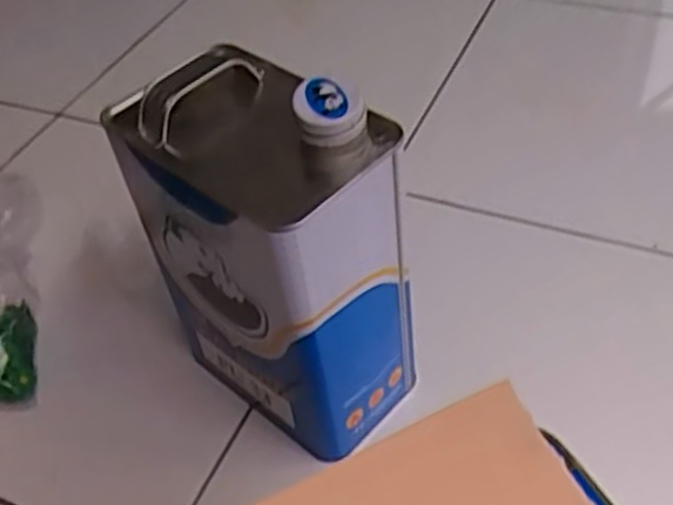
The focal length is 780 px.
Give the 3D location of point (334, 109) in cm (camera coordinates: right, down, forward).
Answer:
(-0.1, -7.5, 40.5)

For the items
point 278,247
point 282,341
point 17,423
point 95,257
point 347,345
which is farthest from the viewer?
point 95,257

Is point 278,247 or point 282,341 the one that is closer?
point 278,247

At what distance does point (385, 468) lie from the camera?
0.286 m

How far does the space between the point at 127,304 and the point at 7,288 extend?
0.101 m

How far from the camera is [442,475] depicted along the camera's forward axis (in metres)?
0.282

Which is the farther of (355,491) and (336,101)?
(336,101)

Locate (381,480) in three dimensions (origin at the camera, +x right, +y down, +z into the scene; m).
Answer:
(0.016, 0.084, 0.284)

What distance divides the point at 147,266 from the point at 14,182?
0.174 metres

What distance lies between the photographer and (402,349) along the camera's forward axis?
534 millimetres

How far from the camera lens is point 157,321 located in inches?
25.16

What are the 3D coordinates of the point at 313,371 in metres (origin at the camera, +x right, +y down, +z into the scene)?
(-0.016, 0.081, 0.526)

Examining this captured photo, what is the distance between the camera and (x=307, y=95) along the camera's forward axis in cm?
41.0

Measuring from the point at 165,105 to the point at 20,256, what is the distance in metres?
0.268

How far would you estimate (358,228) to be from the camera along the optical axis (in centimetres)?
43.3

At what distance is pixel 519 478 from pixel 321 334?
0.244m

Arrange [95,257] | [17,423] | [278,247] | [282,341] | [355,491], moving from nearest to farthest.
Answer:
[355,491] → [278,247] → [282,341] → [17,423] → [95,257]

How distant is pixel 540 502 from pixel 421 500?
4.2 cm

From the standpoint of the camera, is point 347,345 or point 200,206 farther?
point 347,345

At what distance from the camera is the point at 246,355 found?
1.752 feet

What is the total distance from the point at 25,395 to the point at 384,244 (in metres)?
0.329

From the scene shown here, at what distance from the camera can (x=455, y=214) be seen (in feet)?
2.394

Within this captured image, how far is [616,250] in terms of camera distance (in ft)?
2.119
